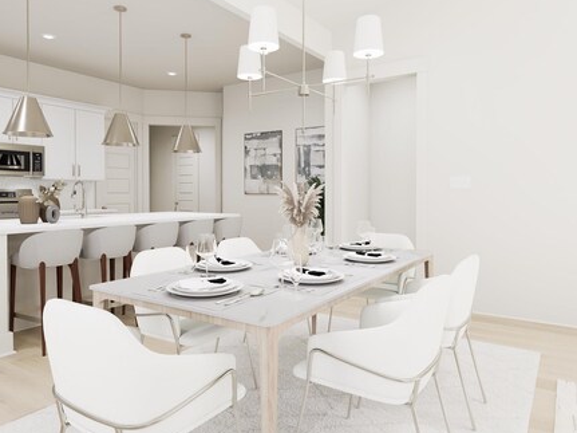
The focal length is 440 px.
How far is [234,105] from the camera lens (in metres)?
7.04

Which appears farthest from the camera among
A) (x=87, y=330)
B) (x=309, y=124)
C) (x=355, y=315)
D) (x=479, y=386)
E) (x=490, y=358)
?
(x=309, y=124)

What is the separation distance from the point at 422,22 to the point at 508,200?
1855 mm

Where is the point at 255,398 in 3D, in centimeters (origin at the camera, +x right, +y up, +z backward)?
(-18, -97, -239)

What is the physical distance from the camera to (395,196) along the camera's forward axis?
16.6 feet

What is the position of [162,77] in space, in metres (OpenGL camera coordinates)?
(-1.90, 2.11, -6.51)

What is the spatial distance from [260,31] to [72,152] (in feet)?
15.1

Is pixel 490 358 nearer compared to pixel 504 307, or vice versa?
pixel 490 358

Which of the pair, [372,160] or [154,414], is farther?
[372,160]

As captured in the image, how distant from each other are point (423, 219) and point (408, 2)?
6.93 feet

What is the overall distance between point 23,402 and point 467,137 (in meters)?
3.87

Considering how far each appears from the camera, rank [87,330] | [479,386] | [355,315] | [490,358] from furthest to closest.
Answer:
[355,315], [490,358], [479,386], [87,330]

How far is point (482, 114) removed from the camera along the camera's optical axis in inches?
155

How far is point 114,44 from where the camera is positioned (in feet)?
16.7

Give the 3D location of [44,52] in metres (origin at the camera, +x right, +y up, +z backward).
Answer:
(-3.04, 2.04, -5.34)

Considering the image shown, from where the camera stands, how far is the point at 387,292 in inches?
118

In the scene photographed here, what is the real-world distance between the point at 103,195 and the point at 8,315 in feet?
12.6

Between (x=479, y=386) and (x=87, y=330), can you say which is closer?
(x=87, y=330)

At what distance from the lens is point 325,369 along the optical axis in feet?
5.70

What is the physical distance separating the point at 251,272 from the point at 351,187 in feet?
9.32

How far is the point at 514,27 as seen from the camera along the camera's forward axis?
12.3ft

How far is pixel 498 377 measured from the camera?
2.67 meters

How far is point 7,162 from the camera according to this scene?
5.26m
